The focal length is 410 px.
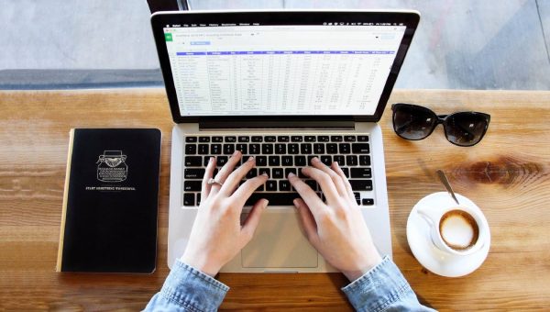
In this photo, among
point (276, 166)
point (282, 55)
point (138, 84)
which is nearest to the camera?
point (282, 55)

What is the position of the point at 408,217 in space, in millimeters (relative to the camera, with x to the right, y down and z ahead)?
(259, 118, 805)

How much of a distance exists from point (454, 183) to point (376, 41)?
0.36 m

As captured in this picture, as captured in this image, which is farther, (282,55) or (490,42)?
(490,42)

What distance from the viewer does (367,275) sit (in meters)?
0.71

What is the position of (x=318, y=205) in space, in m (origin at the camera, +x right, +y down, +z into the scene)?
(0.08, 0.09, 0.74)

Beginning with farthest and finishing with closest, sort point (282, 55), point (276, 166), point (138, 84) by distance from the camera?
1. point (138, 84)
2. point (276, 166)
3. point (282, 55)

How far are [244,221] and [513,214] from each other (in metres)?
0.53

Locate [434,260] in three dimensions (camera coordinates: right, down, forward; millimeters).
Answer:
(287, 186, 742)

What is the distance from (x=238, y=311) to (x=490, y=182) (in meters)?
0.56

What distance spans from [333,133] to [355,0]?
1.00m

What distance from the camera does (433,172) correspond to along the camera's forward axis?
2.75ft

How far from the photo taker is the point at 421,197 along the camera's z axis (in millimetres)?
820

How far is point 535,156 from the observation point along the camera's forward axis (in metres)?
0.86

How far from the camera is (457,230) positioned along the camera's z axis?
74 cm

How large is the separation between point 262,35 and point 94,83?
3.50 ft

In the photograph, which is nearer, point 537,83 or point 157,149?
point 157,149

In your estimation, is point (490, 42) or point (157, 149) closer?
point (157, 149)

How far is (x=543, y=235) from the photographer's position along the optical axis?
80cm

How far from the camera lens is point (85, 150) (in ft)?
2.72

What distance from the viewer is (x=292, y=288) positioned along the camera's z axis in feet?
2.51

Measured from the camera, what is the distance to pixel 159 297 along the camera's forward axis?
69 cm

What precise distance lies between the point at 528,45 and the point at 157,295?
5.23ft
